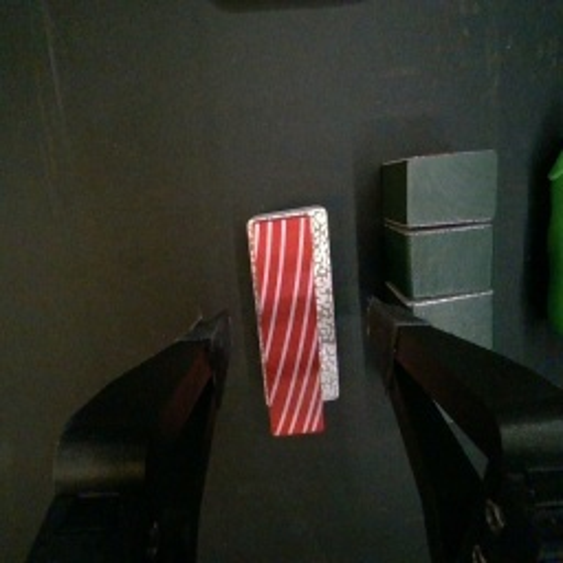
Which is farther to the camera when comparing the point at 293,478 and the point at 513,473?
the point at 293,478

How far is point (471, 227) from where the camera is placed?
14.0 centimetres

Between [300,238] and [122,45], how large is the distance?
110mm

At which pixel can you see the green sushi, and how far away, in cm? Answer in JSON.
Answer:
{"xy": [438, 221], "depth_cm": 14.0}

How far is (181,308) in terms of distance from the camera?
0.580ft

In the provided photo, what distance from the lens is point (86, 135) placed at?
167 millimetres

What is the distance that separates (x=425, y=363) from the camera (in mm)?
98

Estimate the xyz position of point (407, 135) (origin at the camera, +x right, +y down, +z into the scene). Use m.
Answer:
(0.061, -0.053, 0.169)

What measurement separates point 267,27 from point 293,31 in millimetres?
13

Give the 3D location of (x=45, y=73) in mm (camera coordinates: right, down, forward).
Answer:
(-114, -74, 163)

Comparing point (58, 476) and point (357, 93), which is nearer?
point (58, 476)

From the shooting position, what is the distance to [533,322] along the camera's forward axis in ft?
0.591

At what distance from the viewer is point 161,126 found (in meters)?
0.167

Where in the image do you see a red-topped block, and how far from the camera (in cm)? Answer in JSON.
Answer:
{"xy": [289, 322], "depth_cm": 15.4}

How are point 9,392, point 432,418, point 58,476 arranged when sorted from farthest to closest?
point 9,392, point 432,418, point 58,476

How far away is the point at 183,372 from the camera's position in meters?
0.094

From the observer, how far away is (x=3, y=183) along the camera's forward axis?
0.554ft

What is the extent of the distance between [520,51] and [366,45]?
75 millimetres

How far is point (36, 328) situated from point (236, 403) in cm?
10.7
